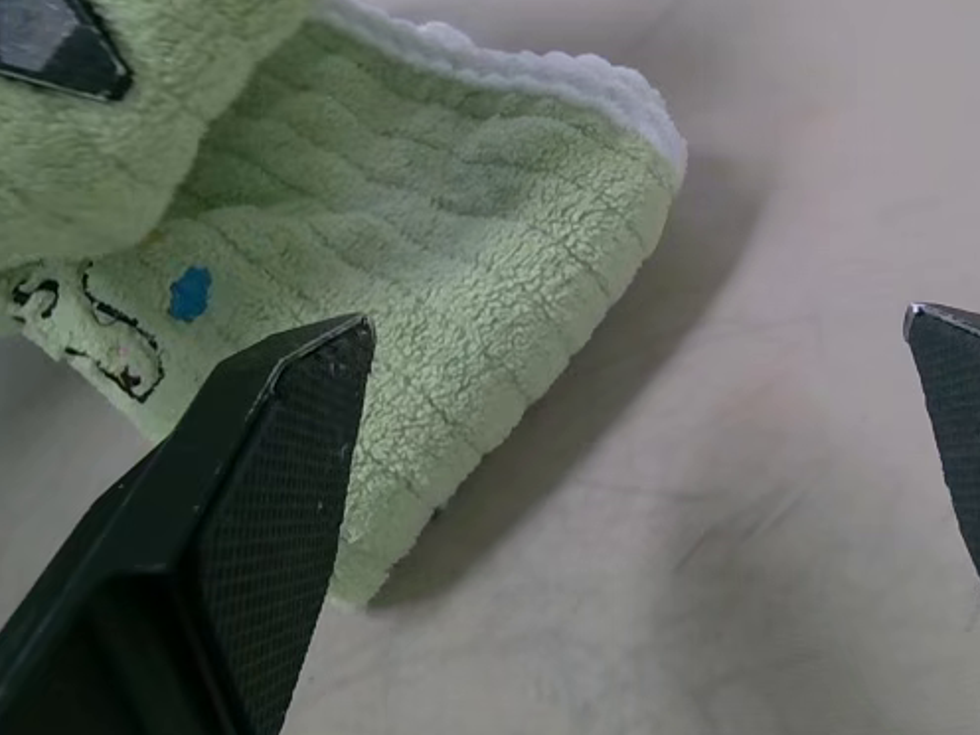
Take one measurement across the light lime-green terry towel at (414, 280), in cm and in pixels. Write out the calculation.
Real size ~ 7.4 cm
Opposite edges: (194, 117), (551, 382)
Apparent size = sqrt((551 - 194)**2 + (382 - 117)**2) = 445 px
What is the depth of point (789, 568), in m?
0.12
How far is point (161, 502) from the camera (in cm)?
6.0
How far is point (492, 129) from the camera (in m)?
0.16
